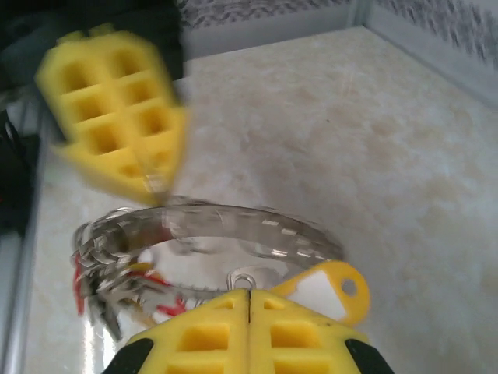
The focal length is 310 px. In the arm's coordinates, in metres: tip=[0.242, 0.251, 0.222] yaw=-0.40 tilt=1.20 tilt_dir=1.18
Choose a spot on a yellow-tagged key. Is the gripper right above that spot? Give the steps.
Yellow-tagged key: at (331, 288)
Going straight down, the gripper lands: below the image
Error right in the image ≈ 0.025 m
Error up in the image ≈ 0.005 m
Image right, in the arm's axes = (cos(yaw), sin(yaw)) = (cos(-0.40), sin(-0.40)) = (0.921, -0.389)
Image up, in the arm's axes = (-sin(yaw), cos(yaw)) = (0.389, 0.921)
Move = error right × image right + error up × image up = 0.025 × (0.921, -0.389) + 0.005 × (0.389, 0.921) = (0.025, -0.005) m
Goal = tip + move = (0.242, 0.251) + (0.025, -0.005) = (0.267, 0.246) m
Distance to move = √(0.025² + (-0.005)²) = 0.025 m
Lined up (within 0.02 m)? 0.025 ≥ 0.02, so no
